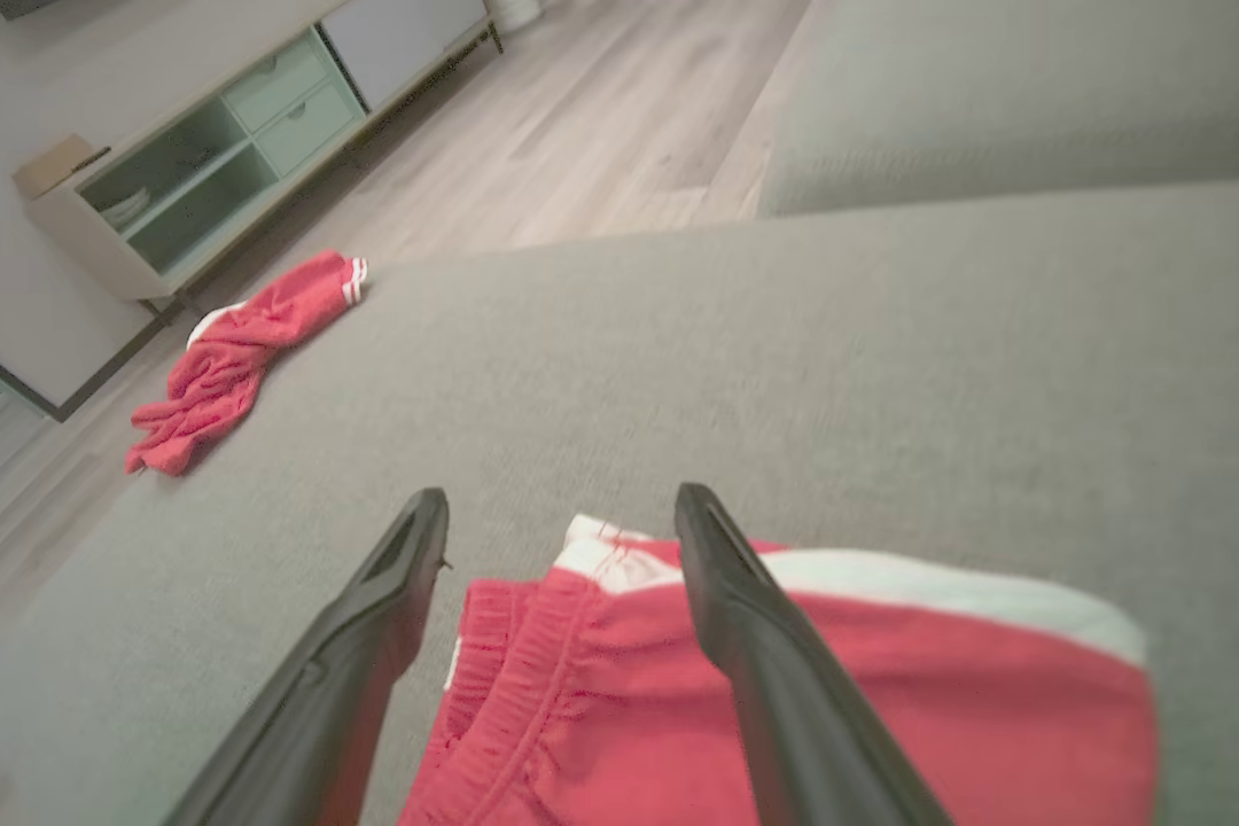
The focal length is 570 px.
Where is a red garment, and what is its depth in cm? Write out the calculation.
Location: (290, 311)
Edge pixels: (126, 471), (340, 255)
Span in the image = √((340 - 126)² + (471 - 255)²) = 304 px
Actual span ≈ 27.0 cm
Depth = focal length · actual span / span in the image = 570 · 27.0 / 304 = 50.6 cm
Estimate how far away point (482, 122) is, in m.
2.00
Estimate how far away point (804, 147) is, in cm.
44.9
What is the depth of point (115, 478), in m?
1.35
